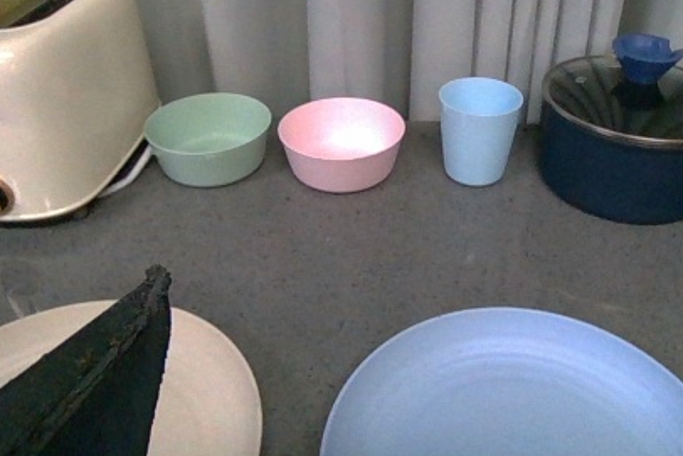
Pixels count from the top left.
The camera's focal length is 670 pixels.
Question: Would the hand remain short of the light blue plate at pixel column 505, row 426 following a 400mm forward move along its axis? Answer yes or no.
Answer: No

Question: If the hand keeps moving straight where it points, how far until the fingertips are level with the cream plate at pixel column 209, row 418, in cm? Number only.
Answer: 18.1

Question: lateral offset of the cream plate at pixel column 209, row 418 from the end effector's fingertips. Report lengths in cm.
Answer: left 11.2

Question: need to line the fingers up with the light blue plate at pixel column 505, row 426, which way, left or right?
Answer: right

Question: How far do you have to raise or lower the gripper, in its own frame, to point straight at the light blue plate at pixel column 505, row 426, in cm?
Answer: down 27.1

